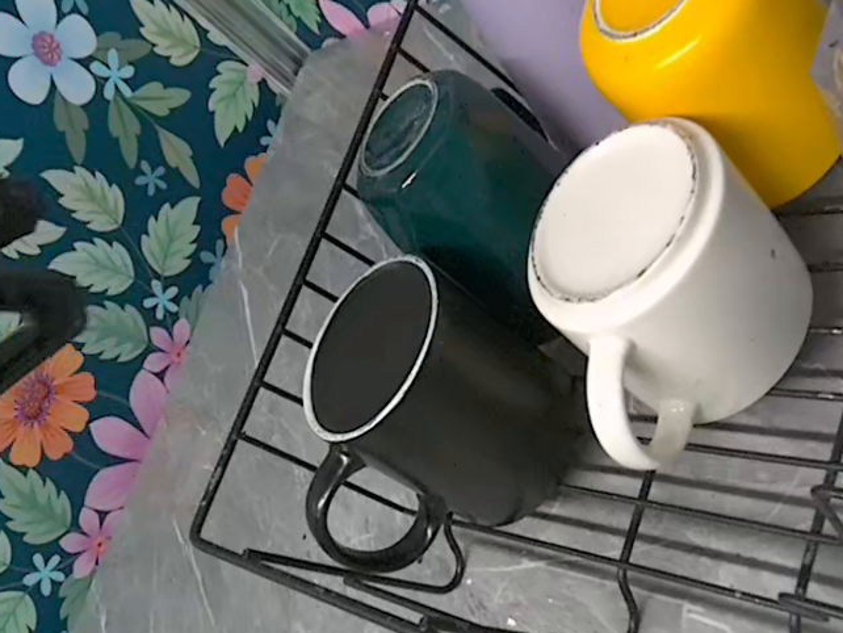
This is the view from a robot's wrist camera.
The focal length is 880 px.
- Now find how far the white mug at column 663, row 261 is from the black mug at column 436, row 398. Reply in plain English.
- 4.0in
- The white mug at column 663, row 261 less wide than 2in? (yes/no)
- no
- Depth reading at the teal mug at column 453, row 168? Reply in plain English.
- Depth: 14.2in.
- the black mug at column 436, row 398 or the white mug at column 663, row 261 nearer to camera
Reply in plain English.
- the white mug
